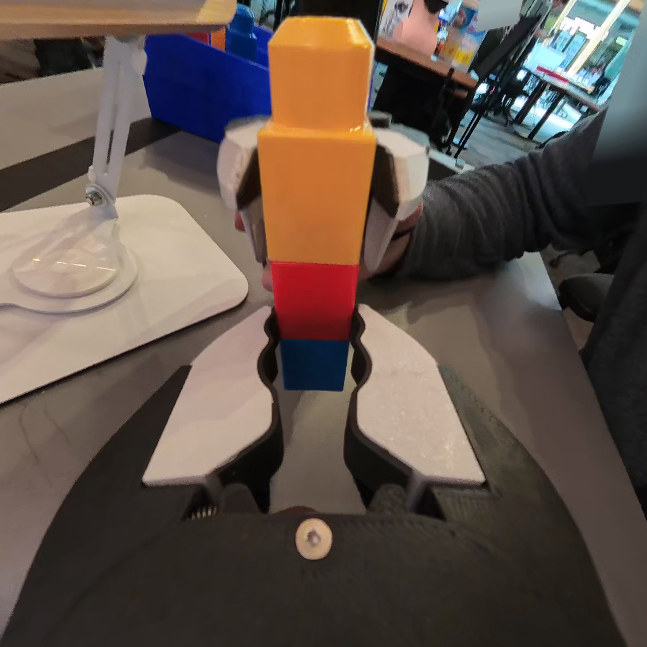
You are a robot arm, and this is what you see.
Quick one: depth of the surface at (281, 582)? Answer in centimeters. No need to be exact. ~4 centimetres.
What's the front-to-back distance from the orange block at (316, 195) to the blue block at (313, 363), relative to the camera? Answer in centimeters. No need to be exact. ~5 centimetres.
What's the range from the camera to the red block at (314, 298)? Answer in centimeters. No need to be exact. ~11 centimetres.
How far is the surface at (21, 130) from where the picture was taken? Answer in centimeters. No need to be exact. ~31 centimetres.
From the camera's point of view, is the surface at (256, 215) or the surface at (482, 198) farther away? The surface at (482, 198).
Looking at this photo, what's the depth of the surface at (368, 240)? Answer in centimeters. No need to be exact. ~15 centimetres.
